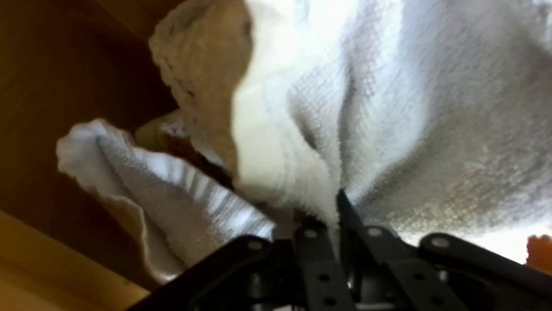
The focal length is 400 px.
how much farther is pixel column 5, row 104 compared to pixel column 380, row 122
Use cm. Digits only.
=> 9.8
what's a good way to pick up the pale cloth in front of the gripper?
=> pinch a fold and lift gently
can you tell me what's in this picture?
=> a black gripper is up against some rumpled white and tan cloths that look like towels, with brown wooden surfaces off to the left.
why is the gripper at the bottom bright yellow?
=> it isn't, the gripper is black
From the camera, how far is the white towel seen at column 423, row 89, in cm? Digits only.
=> 14.2
